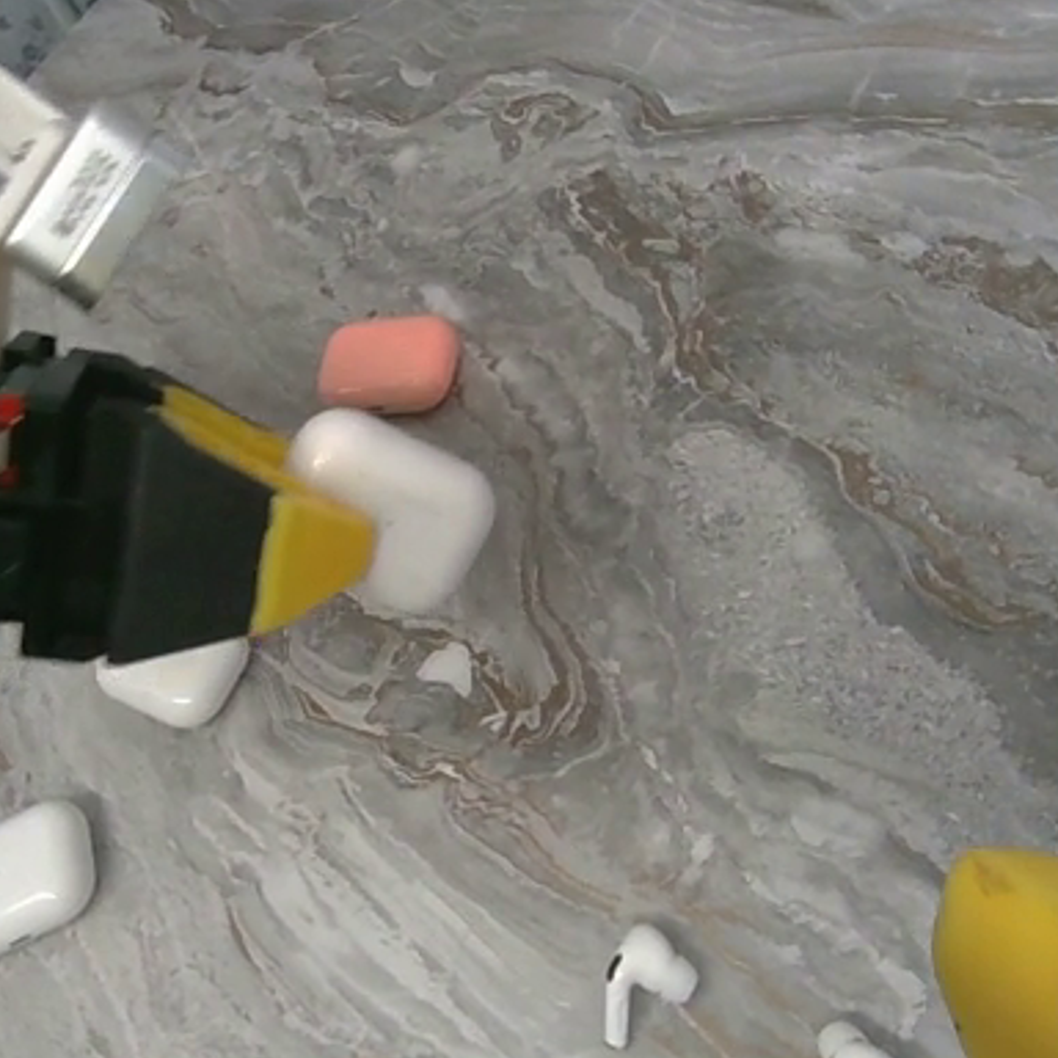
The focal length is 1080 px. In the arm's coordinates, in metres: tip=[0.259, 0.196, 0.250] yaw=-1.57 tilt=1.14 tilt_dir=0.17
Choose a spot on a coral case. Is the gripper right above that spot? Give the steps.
Coral case: pixel (389, 365)
Going straight down, the gripper lands: below the picture
Gap right in the picture ≈ -0.080 m
Gap up in the picture ≈ 0.290 m
Picture right, in the arm's axes = (cos(yaw), sin(yaw)) = (cos(-1.57), sin(-1.57)) = (0.001, -1.000)
Picture up, in the arm's axes = (-sin(yaw), cos(yaw)) = (1.000, 0.001)
Move = gap right · picture right + gap up · picture up = -0.080 · (0.001, -1.000) + 0.290 · (1.000, 0.001) = (0.290, 0.080) m
Target = tip + move = (0.259, 0.196) + (0.290, 0.080) = (0.549, 0.276) m
Distance to move = √(0.290² + 0.080²) = 0.301 m
Lined up (within 0.02 m)? 0.301 ≥ 0.02, so no
